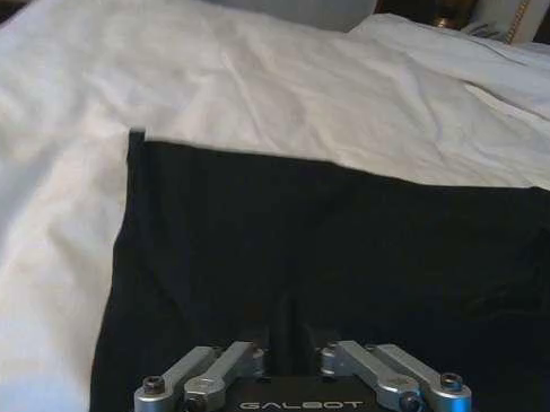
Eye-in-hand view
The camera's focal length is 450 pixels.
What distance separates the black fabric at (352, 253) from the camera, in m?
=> Around 0.339 m
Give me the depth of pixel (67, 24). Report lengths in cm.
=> Around 86.6 cm
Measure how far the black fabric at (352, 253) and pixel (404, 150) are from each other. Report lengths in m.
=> Around 0.342 m
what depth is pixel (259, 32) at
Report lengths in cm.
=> Around 115.5 cm
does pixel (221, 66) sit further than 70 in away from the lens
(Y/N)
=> N
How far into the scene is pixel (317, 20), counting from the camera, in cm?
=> Around 361.5 cm
